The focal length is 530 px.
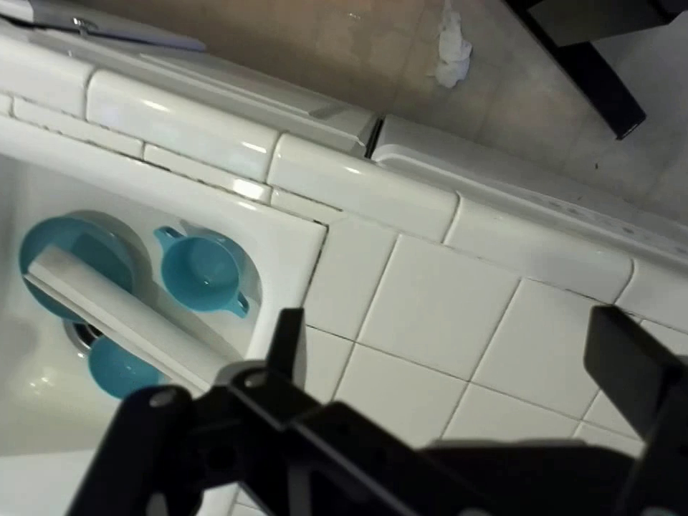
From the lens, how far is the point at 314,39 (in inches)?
50.32

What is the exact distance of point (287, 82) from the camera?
1310 mm

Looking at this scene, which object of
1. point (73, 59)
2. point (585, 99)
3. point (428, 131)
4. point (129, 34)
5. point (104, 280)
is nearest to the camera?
point (73, 59)

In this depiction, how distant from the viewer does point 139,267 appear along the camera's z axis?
2.243 feet

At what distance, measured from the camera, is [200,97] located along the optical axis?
0.468 m

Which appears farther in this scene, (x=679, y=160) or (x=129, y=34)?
(x=679, y=160)

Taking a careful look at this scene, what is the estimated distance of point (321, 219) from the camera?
45.1 centimetres

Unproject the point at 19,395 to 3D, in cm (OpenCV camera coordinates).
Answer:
(-48.1, 20.4, 78.7)

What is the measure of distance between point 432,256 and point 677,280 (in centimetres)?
20.2

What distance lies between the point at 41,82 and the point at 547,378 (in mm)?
496

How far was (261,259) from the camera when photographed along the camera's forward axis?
46.8cm

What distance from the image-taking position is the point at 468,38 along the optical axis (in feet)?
4.115

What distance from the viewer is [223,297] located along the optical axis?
65.5 cm

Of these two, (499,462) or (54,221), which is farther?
(54,221)

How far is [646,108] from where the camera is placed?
125.8cm

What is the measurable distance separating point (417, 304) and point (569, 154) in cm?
103.3

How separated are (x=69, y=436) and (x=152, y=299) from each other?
10.17 inches

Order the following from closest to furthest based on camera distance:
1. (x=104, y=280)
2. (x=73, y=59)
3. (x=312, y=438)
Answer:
(x=312, y=438)
(x=73, y=59)
(x=104, y=280)

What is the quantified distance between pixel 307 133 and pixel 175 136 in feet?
0.372

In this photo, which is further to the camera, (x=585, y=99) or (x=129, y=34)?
(x=585, y=99)

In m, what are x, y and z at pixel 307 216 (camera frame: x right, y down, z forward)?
(-0.031, -0.036, 0.450)

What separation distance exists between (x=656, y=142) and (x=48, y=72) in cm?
132.5

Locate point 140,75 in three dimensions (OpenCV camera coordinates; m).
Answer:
(-0.182, -0.163, 0.473)
